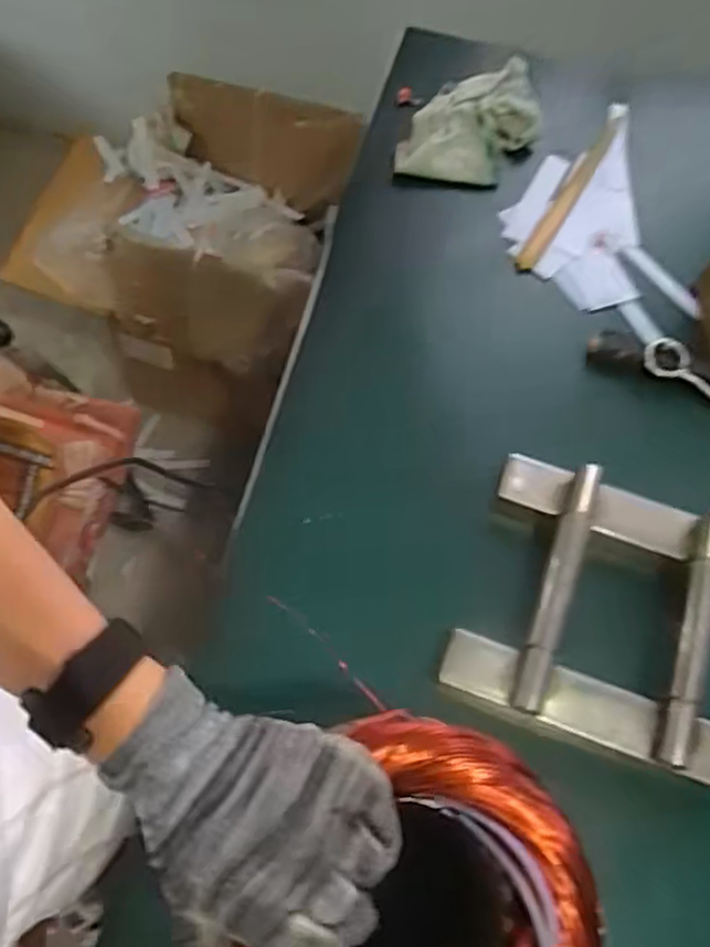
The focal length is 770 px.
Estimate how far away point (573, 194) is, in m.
0.701
